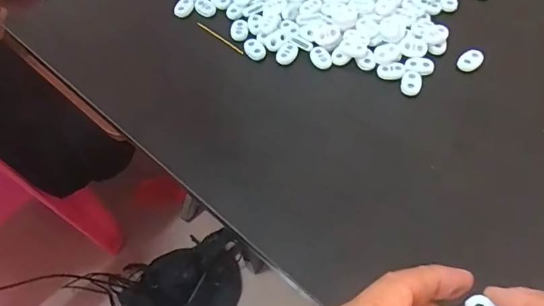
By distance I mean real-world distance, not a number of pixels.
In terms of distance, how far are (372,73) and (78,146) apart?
0.703m

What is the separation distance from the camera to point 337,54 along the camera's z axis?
37.7 centimetres

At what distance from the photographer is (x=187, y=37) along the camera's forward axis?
1.328 feet

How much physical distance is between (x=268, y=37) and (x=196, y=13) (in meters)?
0.078

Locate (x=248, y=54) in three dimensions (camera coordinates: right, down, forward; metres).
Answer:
(-0.020, -0.083, 0.384)

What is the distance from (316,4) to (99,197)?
768 mm

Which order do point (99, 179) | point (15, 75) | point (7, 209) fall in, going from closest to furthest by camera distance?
1. point (15, 75)
2. point (7, 209)
3. point (99, 179)

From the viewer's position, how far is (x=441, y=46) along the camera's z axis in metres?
0.375

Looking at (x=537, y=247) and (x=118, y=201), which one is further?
(x=118, y=201)

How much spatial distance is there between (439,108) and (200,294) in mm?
793

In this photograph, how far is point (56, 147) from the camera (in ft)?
2.842

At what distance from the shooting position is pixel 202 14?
1.366ft

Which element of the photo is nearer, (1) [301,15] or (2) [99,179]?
(1) [301,15]

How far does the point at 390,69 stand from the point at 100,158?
739mm

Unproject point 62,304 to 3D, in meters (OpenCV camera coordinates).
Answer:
(-0.487, 0.354, 1.060)

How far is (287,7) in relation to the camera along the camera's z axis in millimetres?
404

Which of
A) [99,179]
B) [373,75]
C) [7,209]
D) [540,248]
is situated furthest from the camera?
[99,179]

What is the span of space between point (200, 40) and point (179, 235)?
0.800 meters

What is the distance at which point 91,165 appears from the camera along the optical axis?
0.942 m

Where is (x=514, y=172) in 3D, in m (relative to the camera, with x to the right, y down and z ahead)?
(0.174, 0.014, 0.327)

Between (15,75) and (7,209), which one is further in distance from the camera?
(7,209)

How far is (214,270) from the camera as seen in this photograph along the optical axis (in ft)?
3.332

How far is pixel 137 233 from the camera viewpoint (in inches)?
43.37
